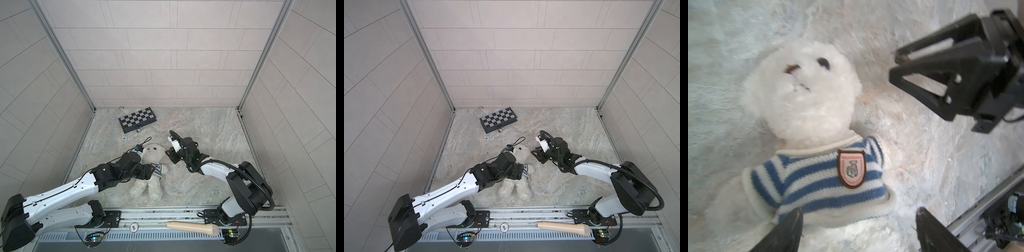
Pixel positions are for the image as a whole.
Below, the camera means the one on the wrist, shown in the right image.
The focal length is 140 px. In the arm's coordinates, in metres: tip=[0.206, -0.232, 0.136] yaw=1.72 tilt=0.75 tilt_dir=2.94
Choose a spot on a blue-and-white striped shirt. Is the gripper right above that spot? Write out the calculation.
Blue-and-white striped shirt: at (816, 181)
Spot straight below the gripper: (843, 202)
Error right in the image ≈ -0.025 m
Error up in the image ≈ 0.019 m
Image right, in the arm's axes = (cos(yaw), sin(yaw)) = (cos(1.72), sin(1.72)) = (-0.149, 0.989)
Image up, in the arm's axes = (-sin(yaw), cos(yaw)) = (-0.989, -0.149)
Move = error right × image right + error up × image up = -0.025 × (-0.149, 0.989) + 0.019 × (-0.989, -0.149) = (-0.015, -0.028) m
Target = tip + move = (0.206, -0.232) + (-0.015, -0.028) = (0.191, -0.260) m
Length of the move = √((-0.015)² + (-0.028)²) = 0.032 m
Lined up (within 0.02 m)? 0.032 ≥ 0.02, so no
